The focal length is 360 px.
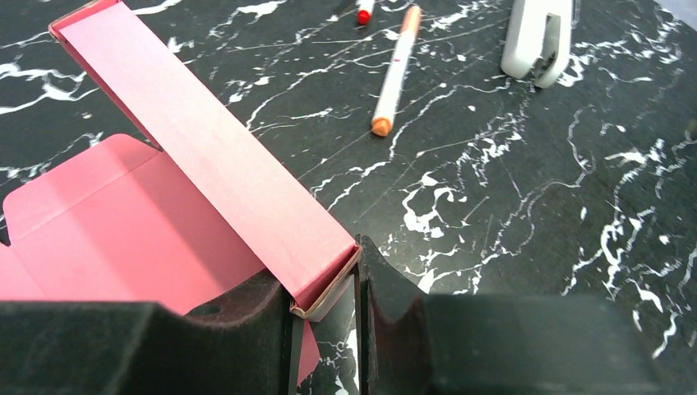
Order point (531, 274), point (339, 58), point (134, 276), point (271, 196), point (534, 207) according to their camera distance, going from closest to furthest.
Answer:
point (271, 196) → point (134, 276) → point (531, 274) → point (534, 207) → point (339, 58)

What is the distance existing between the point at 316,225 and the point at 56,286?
139 mm

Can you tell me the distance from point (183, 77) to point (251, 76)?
122 mm

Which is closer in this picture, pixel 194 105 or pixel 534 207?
pixel 194 105

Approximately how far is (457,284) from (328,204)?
8.5 centimetres

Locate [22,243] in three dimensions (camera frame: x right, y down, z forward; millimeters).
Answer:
(-152, 20, 164)

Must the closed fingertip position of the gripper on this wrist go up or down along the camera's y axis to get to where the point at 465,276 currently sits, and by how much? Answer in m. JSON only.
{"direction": "down", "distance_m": 0.025}

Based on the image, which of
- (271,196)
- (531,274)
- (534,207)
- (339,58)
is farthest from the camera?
(339,58)

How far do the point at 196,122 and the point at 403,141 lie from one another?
0.148 metres

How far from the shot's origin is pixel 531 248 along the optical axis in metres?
0.215

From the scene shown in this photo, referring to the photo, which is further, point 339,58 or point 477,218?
point 339,58

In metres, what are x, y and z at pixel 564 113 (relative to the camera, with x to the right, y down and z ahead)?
(0.165, -0.067, 0.270)

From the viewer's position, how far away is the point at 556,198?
0.235 m

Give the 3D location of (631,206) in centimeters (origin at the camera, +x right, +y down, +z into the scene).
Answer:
(19.6, 0.3, 24.4)

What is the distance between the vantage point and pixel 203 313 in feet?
0.231

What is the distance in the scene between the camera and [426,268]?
0.198 metres

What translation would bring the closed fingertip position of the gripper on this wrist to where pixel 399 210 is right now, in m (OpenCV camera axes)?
(0.037, -0.012, 0.061)

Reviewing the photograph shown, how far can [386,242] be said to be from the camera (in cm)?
20.0

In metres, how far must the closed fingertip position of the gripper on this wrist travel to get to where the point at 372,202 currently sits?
0.066

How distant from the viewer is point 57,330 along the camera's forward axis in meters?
0.031

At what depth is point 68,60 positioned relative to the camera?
212 millimetres

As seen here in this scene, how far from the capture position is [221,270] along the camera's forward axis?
170 mm

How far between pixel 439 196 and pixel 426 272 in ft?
0.162

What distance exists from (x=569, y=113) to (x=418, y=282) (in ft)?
0.620

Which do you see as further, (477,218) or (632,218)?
(632,218)

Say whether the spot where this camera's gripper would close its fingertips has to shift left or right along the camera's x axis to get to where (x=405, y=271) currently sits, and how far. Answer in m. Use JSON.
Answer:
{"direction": "right", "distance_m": 0.039}

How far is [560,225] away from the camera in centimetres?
22.6
